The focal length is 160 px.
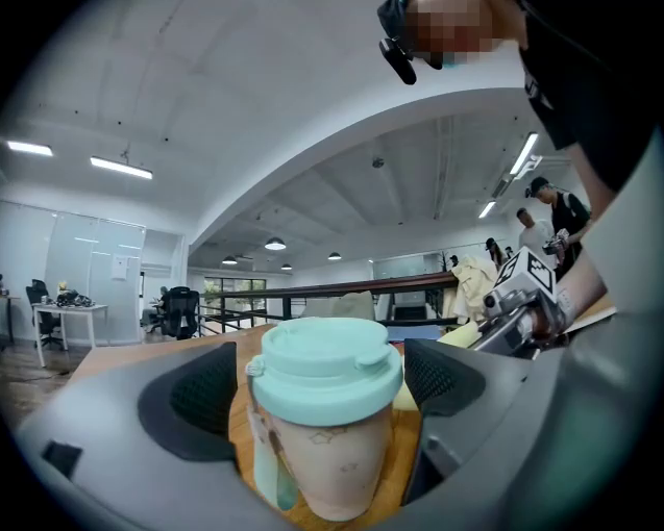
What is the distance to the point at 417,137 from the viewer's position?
2.222m

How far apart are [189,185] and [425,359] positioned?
468.4 centimetres

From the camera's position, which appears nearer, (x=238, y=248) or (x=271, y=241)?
(x=271, y=241)

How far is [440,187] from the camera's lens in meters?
3.387

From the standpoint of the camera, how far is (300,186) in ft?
11.829

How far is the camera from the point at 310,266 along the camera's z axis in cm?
638.7

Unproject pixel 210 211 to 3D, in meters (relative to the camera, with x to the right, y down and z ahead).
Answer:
(-2.263, -1.005, 2.403)

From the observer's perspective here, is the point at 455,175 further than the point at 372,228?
No

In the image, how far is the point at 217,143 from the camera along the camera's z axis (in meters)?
2.009

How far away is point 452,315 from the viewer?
62.6cm

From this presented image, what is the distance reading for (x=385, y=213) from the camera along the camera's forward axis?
4912 millimetres

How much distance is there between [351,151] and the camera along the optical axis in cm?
268.6

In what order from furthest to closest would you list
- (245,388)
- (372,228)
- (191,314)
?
(372,228) > (191,314) > (245,388)

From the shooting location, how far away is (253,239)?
5.507 m

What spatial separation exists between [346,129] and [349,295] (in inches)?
48.29

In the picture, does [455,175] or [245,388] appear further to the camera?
[455,175]

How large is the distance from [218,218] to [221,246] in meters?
3.900

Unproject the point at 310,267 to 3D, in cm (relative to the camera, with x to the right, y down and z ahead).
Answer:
(-89.6, 6.4, 638.1)

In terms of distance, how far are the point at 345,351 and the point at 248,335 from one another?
810mm

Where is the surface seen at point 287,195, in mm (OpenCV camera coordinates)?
(-1167, -1849, 3832)

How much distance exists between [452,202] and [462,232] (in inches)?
43.17

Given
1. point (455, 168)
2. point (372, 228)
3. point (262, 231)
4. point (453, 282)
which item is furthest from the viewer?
point (372, 228)

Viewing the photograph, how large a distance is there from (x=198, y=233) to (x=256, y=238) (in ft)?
9.422
